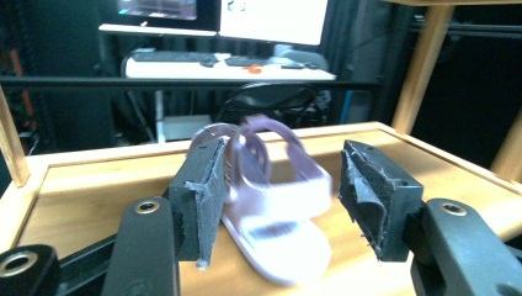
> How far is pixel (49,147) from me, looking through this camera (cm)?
158.6 centimeters
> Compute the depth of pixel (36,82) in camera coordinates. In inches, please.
32.4 inches
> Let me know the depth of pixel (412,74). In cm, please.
36.6 centimeters
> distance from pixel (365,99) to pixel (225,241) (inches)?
59.3 inches
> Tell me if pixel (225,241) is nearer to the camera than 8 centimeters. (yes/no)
no
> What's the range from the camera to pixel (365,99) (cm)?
151.7 centimeters
